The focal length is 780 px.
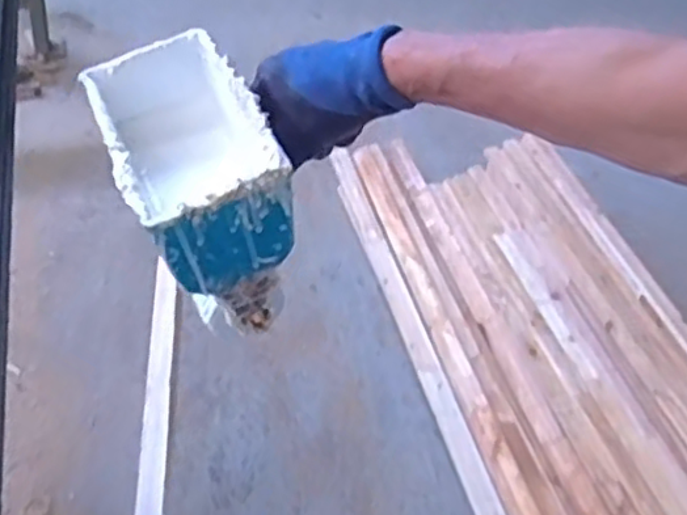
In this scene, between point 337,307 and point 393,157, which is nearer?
point 337,307

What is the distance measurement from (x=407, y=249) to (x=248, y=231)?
58.87 inches

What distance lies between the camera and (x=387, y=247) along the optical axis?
80.01 inches

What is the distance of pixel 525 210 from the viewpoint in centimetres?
211.7

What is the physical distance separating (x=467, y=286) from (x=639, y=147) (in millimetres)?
1498

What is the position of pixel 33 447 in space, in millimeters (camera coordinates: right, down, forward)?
(-610, 374, 1535)

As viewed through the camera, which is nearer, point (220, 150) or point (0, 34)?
point (220, 150)

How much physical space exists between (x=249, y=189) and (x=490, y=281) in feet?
5.018

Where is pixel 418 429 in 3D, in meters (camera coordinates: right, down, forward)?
(0.159, 0.362, 1.665)

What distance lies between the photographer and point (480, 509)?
154.1 centimetres

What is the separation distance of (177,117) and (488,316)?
4.453ft

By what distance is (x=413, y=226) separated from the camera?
2.104 meters

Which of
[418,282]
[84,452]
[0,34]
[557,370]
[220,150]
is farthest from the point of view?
[418,282]

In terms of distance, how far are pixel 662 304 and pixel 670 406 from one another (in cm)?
31.1

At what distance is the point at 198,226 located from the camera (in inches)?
19.18

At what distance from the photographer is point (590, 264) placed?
1946 mm

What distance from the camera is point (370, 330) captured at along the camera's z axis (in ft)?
6.186

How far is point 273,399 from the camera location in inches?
67.84

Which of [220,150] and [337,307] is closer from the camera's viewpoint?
[220,150]

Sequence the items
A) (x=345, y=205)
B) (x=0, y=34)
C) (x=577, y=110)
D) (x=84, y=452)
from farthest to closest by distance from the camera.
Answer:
(x=345, y=205) > (x=84, y=452) > (x=0, y=34) > (x=577, y=110)

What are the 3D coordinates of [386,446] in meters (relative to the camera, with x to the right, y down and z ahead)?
(0.088, 0.390, 1.630)

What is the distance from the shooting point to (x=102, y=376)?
1.732 m

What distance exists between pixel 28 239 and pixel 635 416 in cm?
150.1
